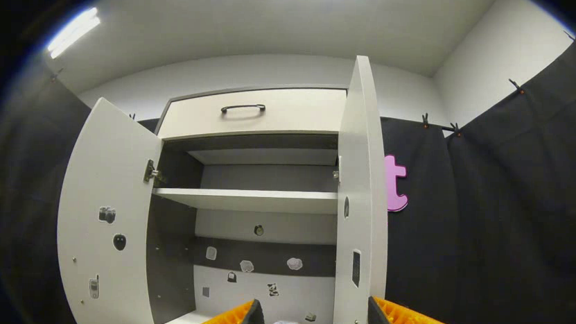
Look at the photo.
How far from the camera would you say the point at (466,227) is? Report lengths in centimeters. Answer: 67.2 cm.
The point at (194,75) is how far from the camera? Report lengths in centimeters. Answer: 208.1 cm.
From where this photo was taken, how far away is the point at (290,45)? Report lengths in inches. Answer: 72.6 in.
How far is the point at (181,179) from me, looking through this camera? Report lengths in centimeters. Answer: 65.5 cm.
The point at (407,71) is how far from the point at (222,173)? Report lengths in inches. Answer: 79.9 in.
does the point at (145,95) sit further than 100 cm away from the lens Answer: Yes.
